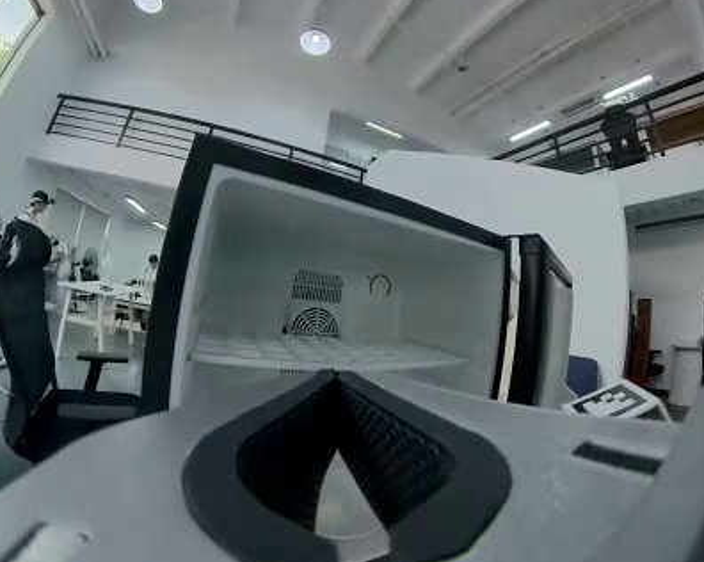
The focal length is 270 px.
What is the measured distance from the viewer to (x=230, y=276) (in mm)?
365

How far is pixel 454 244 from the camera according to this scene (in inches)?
12.42

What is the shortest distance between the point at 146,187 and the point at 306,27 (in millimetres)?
3804

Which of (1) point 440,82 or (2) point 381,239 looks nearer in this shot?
(2) point 381,239

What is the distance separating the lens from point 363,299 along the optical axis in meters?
0.479

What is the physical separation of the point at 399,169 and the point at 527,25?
11.885 feet

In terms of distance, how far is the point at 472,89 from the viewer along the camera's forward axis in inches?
182.20

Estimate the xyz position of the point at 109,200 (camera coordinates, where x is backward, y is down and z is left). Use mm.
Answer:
(-3690, -1343, 4420)

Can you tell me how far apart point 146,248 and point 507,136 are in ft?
28.107

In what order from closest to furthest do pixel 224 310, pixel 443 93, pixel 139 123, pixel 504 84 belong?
pixel 224 310 → pixel 139 123 → pixel 504 84 → pixel 443 93

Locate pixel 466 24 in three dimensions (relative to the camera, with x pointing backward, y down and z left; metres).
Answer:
(-3.178, -4.321, -2.049)

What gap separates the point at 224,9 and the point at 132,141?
2.768 m

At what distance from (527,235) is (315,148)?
4810mm

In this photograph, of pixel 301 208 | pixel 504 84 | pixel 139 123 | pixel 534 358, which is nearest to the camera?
pixel 301 208

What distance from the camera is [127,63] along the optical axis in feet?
8.794

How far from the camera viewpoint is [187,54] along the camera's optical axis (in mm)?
3115

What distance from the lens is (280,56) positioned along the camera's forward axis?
3833mm

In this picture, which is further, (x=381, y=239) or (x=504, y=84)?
(x=504, y=84)

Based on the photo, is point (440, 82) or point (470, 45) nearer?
point (470, 45)

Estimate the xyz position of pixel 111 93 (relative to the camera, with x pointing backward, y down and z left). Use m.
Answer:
(-2.677, -2.834, 3.816)

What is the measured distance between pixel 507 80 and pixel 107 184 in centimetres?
754.5

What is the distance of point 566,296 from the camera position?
0.519m

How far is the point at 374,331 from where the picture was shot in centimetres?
48.7
